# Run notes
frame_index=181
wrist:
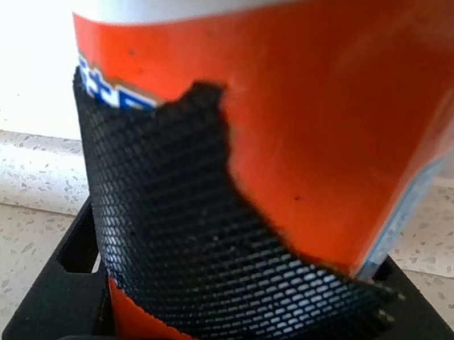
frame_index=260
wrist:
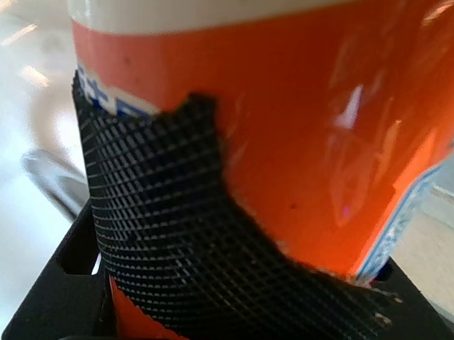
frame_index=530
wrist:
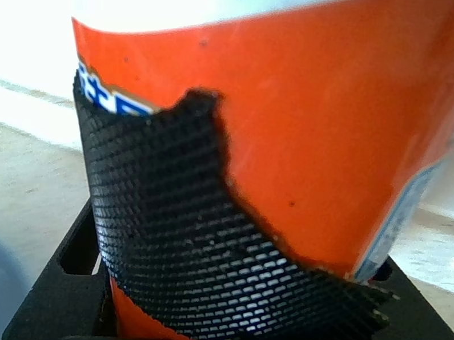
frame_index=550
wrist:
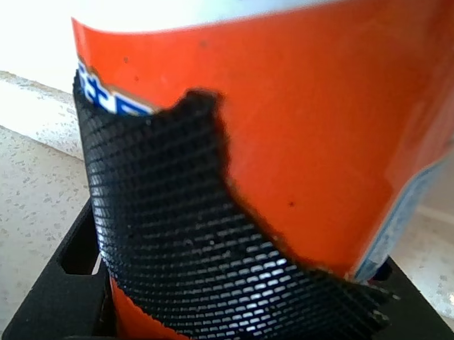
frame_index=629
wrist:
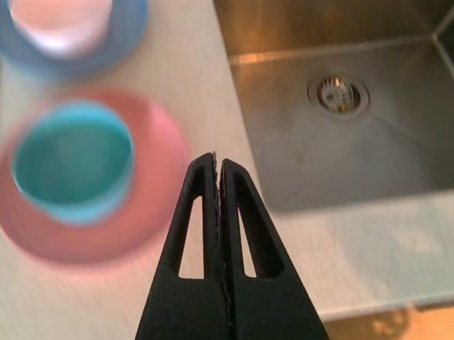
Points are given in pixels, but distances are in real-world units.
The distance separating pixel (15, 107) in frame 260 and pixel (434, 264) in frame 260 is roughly 21 inches.
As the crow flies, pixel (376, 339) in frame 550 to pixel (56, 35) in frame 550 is 8 inches.
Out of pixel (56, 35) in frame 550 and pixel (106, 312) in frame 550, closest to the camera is pixel (106, 312) in frame 550.
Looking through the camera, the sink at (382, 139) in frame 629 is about 28 inches away.
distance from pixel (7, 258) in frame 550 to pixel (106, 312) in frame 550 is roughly 5 inches
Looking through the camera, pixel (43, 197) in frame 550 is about 8 inches away.
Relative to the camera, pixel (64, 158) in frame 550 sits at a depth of 10 inches.
